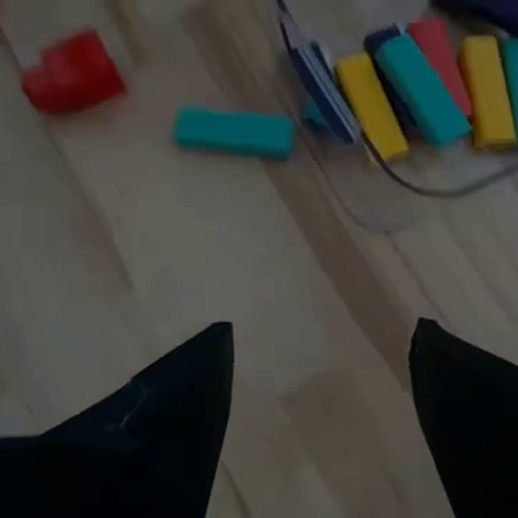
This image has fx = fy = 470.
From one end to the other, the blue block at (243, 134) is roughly 0.07 m.
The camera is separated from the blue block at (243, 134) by 0.30 m.
